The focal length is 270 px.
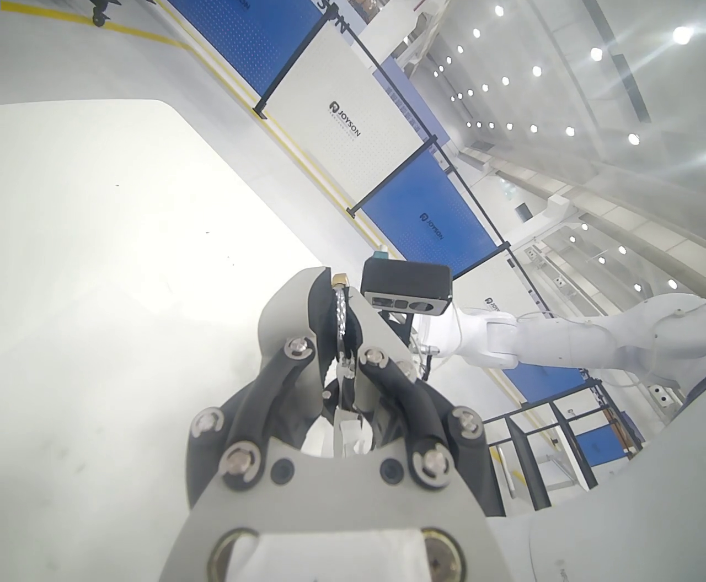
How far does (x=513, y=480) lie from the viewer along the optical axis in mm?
2564

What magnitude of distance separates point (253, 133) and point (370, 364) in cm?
299.7

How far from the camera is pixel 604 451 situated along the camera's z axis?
14.543 feet

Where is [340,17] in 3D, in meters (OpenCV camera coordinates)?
(-0.022, -2.410, 2.181)

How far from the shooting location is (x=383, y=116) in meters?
2.57

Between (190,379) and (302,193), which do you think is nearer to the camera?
(190,379)

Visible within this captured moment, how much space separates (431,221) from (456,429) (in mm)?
3269

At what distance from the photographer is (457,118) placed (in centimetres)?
692.0

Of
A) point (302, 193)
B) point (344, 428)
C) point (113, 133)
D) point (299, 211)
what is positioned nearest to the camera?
point (344, 428)

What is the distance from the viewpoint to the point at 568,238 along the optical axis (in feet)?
18.11

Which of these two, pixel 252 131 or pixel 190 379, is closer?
pixel 190 379

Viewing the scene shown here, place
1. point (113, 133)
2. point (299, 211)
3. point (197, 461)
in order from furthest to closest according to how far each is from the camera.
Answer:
point (299, 211)
point (113, 133)
point (197, 461)

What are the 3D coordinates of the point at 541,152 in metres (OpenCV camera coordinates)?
(4.721, -3.285, 5.983)

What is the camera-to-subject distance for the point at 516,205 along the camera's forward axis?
5823 mm

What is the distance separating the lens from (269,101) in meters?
2.66

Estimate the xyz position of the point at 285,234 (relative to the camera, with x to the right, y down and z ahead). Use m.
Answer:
(-0.135, -0.132, 0.619)

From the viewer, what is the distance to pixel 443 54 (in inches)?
245.98

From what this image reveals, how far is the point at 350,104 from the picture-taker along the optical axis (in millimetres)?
2556

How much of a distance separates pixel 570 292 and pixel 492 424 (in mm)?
3631

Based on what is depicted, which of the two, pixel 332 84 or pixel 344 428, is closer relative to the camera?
pixel 344 428

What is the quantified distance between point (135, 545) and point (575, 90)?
24.173 feet

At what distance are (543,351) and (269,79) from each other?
3.24 meters

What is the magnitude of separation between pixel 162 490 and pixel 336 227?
106.47 inches
